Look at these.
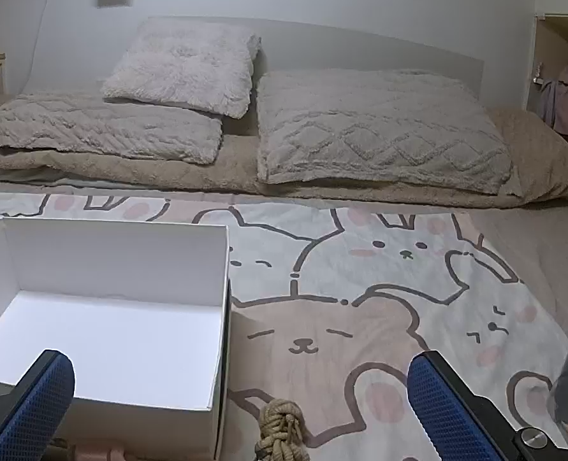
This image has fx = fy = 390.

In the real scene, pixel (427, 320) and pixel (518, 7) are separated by one hundred thirty-one centimetres, point to point.
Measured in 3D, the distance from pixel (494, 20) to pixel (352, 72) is sixty-four centimetres.
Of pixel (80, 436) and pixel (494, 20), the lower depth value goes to pixel (80, 436).
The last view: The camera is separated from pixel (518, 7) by one hundred ten centimetres.
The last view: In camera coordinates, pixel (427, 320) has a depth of fifty-one centimetres.
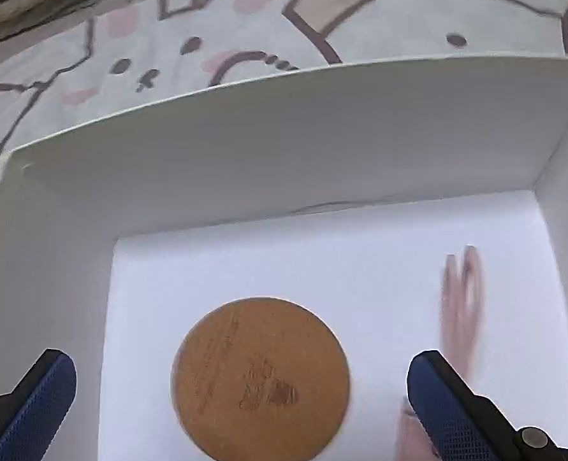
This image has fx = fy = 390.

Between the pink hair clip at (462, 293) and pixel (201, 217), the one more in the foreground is the pink hair clip at (462, 293).
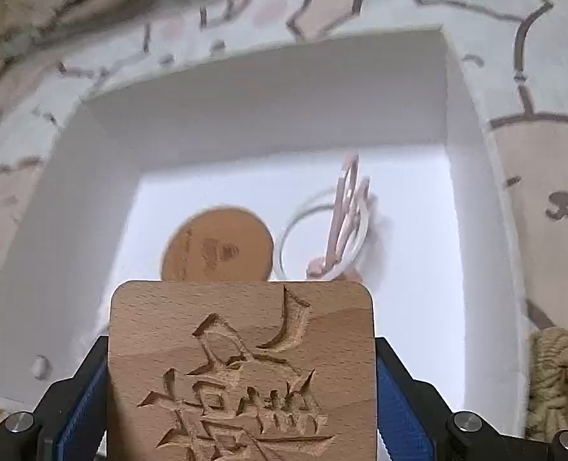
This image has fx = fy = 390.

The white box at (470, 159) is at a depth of twenty-one centimetres.
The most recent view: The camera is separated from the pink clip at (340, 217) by twenty-six centimetres.
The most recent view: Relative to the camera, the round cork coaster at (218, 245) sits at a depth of thirty-one centimetres.
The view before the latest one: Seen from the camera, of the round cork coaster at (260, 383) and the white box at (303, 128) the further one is the round cork coaster.
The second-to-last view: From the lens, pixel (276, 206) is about twenty-three centimetres away.
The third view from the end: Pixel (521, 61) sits one hundred nineteen centimetres from the camera.
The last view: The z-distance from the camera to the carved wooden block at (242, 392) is nine centimetres.
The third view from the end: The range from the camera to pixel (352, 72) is one hundred seven centimetres.
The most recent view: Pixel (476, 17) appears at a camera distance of thirty-eight centimetres.
